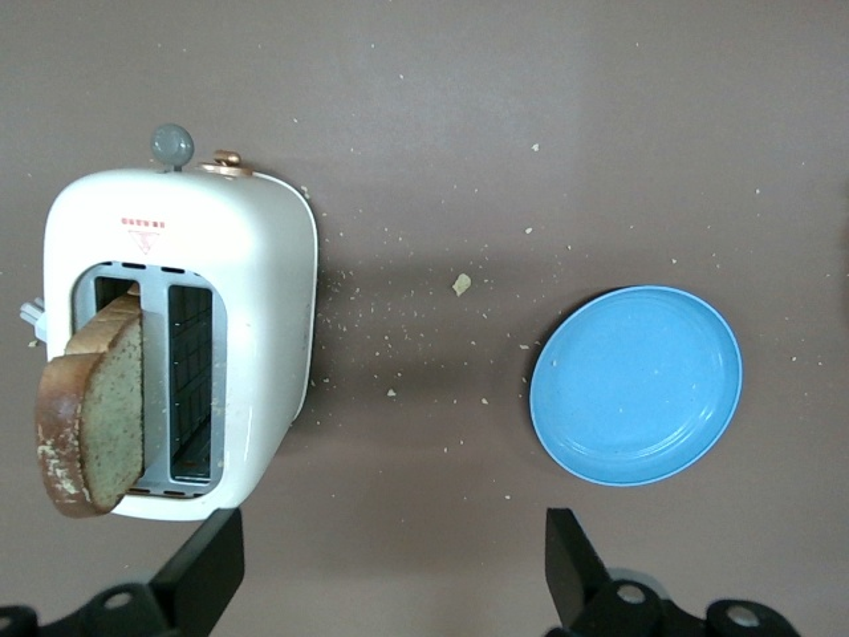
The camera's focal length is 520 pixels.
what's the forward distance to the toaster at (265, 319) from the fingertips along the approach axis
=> 14.9 cm
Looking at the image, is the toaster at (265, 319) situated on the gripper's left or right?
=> Left
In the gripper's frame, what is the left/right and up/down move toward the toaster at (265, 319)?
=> 8.8 cm left and 5.2 cm up
